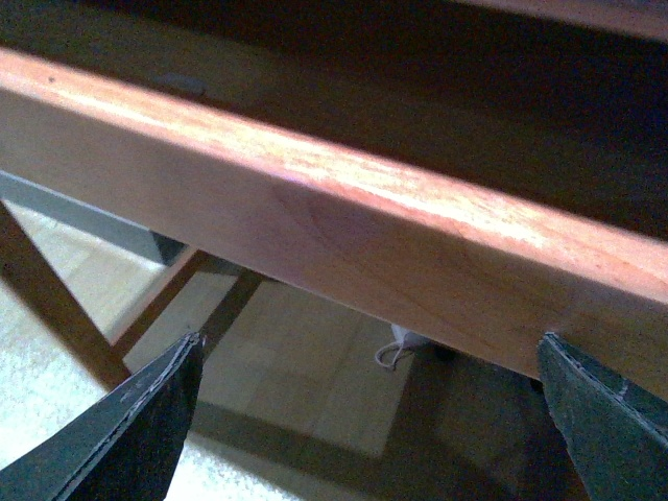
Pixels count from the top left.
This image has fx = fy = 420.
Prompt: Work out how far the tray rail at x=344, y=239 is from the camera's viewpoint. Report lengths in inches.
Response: Looks like 4 inches.

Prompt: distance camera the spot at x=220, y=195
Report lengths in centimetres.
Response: Roughly 11 centimetres.

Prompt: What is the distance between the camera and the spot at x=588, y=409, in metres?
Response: Looks like 0.08 metres.

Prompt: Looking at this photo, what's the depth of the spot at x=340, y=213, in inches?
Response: The depth is 4 inches.

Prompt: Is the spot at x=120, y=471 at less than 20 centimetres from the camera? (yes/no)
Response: Yes.

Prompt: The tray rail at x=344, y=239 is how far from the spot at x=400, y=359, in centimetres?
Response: Looks like 77 centimetres.

